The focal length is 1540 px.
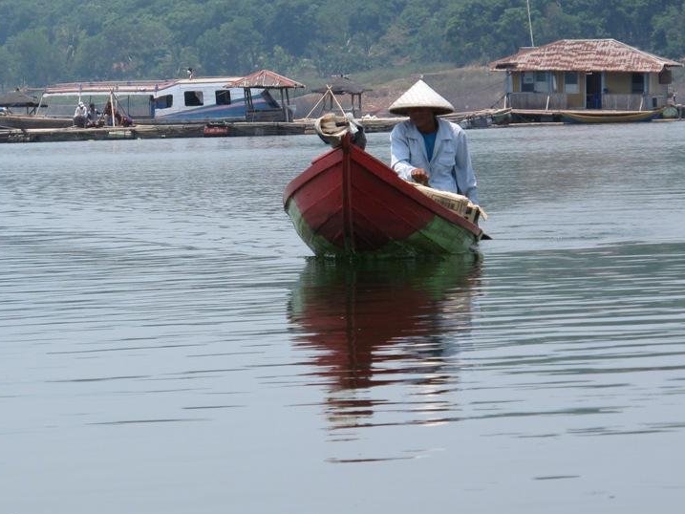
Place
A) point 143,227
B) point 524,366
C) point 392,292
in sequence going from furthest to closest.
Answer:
1. point 143,227
2. point 392,292
3. point 524,366

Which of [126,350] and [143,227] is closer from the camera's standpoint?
[126,350]

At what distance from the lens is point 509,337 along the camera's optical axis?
370 inches

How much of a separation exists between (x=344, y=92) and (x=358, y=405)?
58.9 metres

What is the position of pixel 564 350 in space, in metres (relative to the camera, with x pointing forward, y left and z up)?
(8.79, -1.26, -0.53)

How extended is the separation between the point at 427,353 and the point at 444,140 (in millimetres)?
4927

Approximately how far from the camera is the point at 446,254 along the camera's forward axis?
566 inches

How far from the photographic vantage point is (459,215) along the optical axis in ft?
45.3

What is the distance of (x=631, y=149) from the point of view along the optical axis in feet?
138

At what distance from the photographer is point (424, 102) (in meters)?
13.0

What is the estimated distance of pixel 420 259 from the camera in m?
14.3

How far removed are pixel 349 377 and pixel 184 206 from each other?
54.3ft

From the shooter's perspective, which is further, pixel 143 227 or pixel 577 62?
pixel 577 62

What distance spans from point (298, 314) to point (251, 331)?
0.86m

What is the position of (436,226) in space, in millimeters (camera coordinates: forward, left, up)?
(13828, -839, 270)

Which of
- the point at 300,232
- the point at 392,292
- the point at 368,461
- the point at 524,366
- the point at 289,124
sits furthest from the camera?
the point at 289,124

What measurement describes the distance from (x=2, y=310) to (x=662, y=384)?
6036 mm

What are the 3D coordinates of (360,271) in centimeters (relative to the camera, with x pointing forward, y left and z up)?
(1374, -16, -13)

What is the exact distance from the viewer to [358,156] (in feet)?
42.2

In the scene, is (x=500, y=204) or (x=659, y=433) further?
(x=500, y=204)

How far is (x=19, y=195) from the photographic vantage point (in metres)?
29.8

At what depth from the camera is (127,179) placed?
35016 mm

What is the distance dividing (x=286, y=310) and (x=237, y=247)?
5.86 meters
